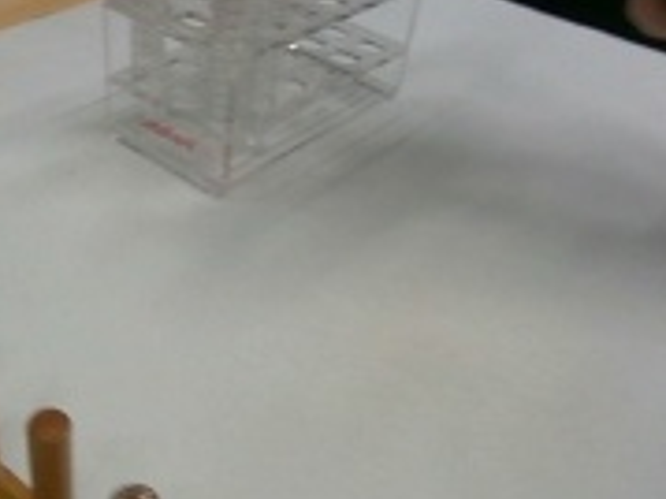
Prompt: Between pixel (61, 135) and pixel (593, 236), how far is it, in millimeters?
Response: ~266 millimeters

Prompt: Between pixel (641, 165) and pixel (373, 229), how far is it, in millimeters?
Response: ~174 millimeters

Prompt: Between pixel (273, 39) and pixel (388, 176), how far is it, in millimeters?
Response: ~94 millimeters

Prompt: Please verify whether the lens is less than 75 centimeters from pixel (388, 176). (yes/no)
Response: yes

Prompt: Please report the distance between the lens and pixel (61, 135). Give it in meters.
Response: ~0.403 meters

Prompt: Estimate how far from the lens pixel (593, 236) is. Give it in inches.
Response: ~15.7 inches

